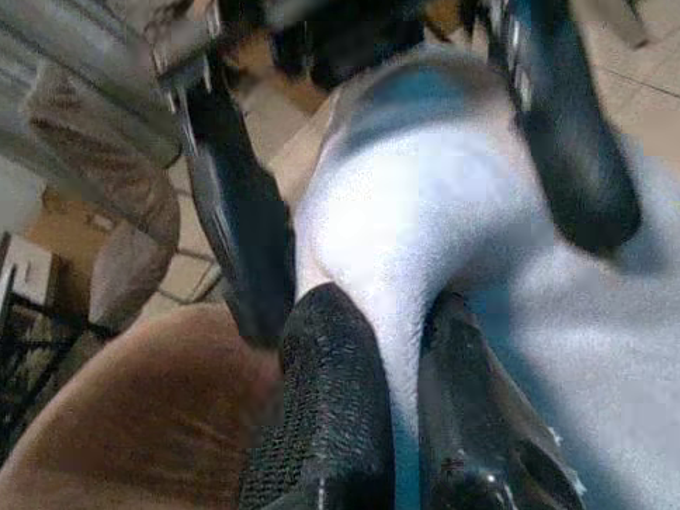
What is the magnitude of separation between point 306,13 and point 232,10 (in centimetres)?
1.7

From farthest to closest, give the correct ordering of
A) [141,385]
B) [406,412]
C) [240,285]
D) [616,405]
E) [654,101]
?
[654,101] → [141,385] → [240,285] → [616,405] → [406,412]

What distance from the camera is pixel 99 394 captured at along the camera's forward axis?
851 mm

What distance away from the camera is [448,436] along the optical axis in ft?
0.207

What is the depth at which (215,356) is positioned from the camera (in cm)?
88.4

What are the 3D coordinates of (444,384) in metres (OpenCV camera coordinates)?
(0.013, 0.016, 0.070)

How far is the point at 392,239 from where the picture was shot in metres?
0.089

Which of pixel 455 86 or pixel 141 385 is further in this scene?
pixel 141 385

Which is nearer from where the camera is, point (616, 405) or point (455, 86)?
point (616, 405)

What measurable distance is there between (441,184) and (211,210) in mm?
59

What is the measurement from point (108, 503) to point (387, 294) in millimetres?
877

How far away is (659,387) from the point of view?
4.05 inches

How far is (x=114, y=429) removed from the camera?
0.842 m

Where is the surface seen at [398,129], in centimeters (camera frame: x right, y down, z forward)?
(1.2, -2.6, 12.3)

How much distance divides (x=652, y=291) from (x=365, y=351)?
0.228 feet

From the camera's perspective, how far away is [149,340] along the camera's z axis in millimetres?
877

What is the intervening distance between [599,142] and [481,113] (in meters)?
0.031

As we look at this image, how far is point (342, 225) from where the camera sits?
0.099 meters

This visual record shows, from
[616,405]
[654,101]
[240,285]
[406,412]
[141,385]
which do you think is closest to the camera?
[406,412]

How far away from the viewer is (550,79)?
101 millimetres

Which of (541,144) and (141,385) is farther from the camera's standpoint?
(141,385)

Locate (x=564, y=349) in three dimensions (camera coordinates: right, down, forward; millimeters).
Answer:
(40, 17, 104)
